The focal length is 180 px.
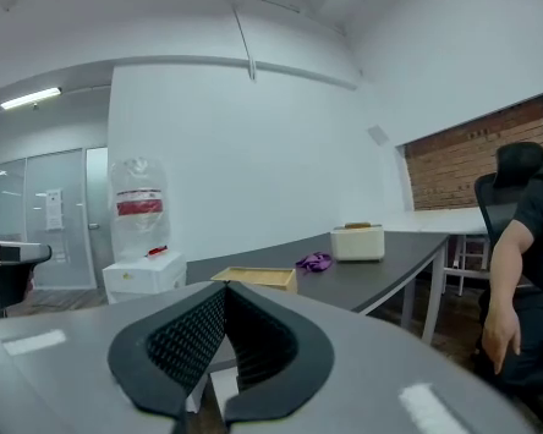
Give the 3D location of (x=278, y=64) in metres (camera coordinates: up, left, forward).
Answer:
(1.234, -0.110, 1.238)

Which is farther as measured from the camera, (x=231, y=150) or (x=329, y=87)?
(x=329, y=87)

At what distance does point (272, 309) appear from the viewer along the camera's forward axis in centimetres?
8.4

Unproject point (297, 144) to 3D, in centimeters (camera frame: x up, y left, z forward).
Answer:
(53.7, -21.0, 134.4)

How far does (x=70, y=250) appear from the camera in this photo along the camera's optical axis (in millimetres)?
1854

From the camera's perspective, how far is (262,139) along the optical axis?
121.0 cm

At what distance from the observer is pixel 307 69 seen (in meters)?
1.379

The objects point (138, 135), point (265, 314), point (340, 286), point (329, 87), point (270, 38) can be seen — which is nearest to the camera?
point (265, 314)

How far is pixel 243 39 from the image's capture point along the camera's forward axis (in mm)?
1105

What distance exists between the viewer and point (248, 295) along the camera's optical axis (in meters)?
0.096

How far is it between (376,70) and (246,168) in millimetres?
1860

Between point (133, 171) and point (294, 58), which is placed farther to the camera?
point (294, 58)

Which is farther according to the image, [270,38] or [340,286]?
[270,38]

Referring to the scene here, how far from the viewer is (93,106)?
1886mm

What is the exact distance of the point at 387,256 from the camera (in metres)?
0.745

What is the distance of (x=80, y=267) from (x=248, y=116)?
3320 millimetres

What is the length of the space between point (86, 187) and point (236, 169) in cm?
280.5

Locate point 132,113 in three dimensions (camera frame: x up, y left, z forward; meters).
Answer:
(0.637, 0.828, 0.816)

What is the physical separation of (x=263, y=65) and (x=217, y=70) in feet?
1.290

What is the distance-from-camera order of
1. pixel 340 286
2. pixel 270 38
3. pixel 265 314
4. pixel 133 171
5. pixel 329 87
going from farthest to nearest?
pixel 329 87 > pixel 270 38 > pixel 133 171 > pixel 340 286 > pixel 265 314

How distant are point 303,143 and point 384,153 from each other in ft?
3.394

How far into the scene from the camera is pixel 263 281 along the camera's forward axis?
1.620 ft

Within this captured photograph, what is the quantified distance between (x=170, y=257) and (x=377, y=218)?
5.554 ft
